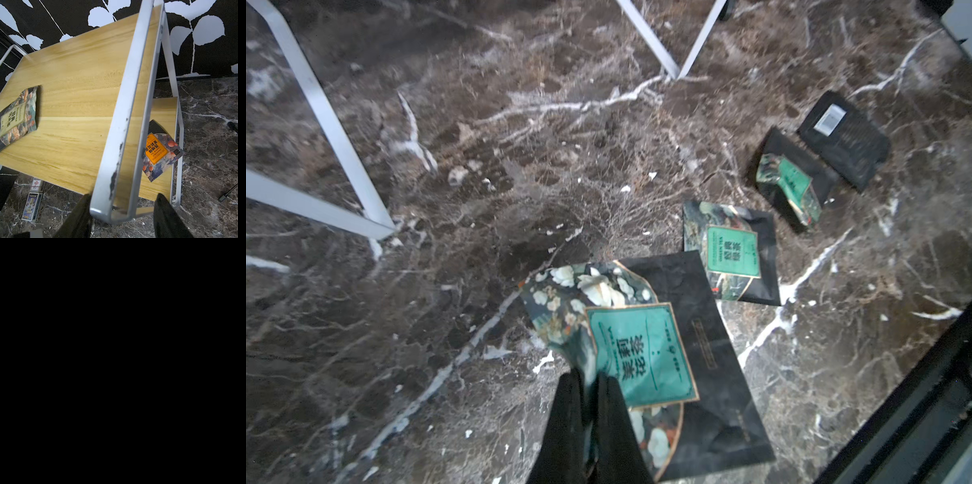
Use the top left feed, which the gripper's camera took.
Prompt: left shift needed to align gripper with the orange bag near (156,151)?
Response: no

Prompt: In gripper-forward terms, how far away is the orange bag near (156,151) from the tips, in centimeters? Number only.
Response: 14.1

